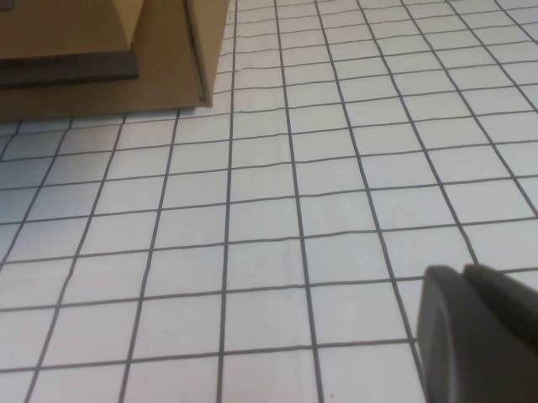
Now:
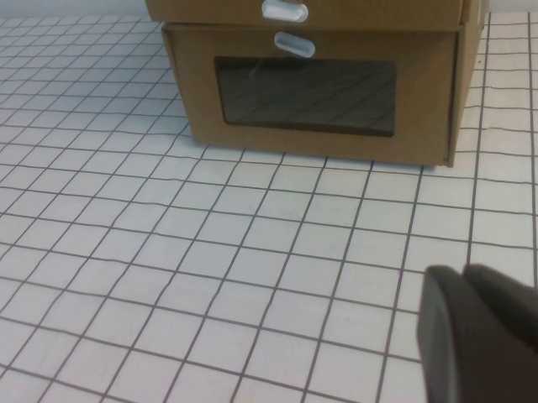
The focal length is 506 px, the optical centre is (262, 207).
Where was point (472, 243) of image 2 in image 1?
[232, 169]
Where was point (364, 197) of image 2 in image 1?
[116, 149]
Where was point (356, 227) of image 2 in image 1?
[106, 179]
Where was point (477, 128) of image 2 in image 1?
[231, 71]
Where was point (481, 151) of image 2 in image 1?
[235, 89]
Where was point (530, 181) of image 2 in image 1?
[283, 107]
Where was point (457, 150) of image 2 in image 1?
[215, 92]
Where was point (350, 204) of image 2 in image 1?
[101, 158]
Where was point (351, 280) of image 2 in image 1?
[101, 233]
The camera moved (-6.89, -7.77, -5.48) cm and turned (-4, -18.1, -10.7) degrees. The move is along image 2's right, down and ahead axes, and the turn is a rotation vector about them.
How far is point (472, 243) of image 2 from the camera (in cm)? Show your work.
In image 1: (232, 169)
Lens distortion: small
With the camera's turn undone = (232, 169) rotated by (4, 18.1, 10.7) degrees = (406, 141)
Parallax in y = 141 - 243 = -102 px
Pixels from centre = 141 - 207 = -66 px
Depth = (focal length * move down - pixels from centre * move ahead) / parallax = (506 * (-7.77) - (-66) * (-5.48)) / (-102) = (-3931.62 - 361.68) / (-102) = -4293.3 / (-102) = 42.1 cm
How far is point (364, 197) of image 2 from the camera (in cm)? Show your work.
In image 1: (116, 149)
Lens distortion: small
With the camera's turn undone = (116, 149) rotated by (4, 18.1, 10.7) degrees = (294, 105)
Parallax in y = 105 - 197 = -92 px
Pixels from centre = 105 - 207 = -102 px
Depth = (focal length * move down - pixels from centre * move ahead) / parallax = (506 * (-7.77) - (-102) * (-5.48)) / (-92) = (-3931.62 - 558.96) / (-92) = -4490.58 / (-92) = 48.8 cm
